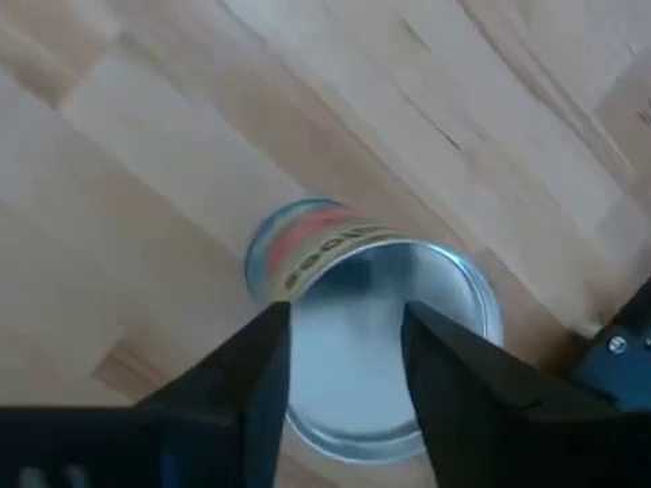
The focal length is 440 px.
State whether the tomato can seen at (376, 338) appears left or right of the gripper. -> right
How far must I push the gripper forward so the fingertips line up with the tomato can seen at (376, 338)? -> 1.6 cm
